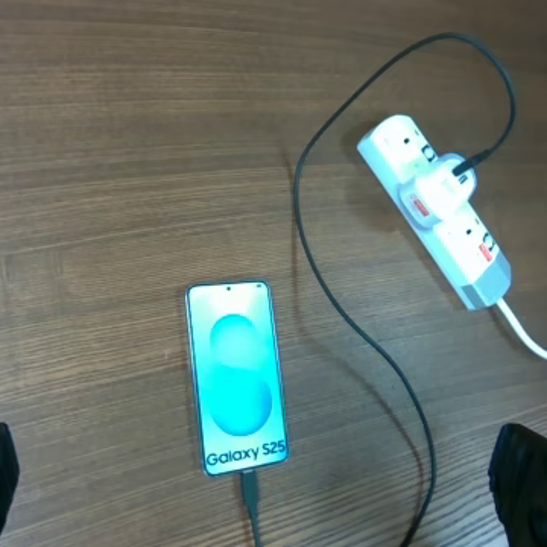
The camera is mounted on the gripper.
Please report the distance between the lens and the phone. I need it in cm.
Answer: ~38.8 cm
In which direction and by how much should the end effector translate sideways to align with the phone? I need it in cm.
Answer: 1.8 cm left
